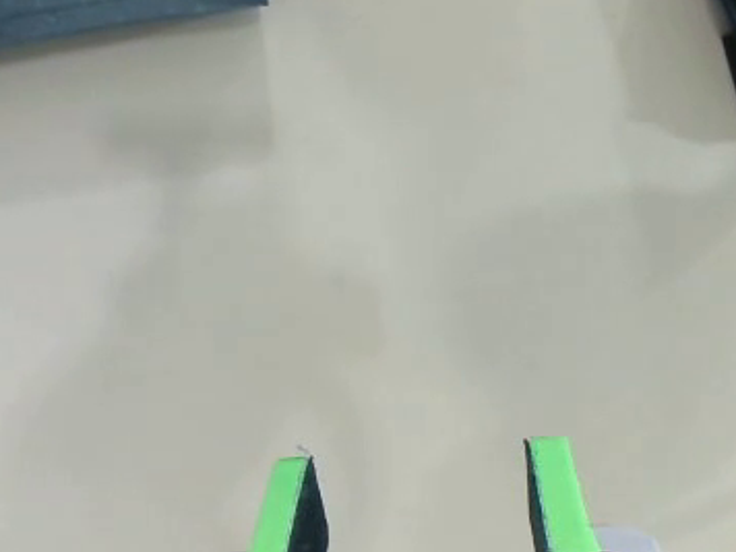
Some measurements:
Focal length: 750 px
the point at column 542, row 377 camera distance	17 in
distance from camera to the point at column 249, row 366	15 in
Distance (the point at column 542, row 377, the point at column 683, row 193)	6 in
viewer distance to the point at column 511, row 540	17 in
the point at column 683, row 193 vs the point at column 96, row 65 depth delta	3 in
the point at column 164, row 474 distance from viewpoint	15 in
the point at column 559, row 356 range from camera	17 in
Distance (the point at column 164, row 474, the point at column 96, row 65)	8 in
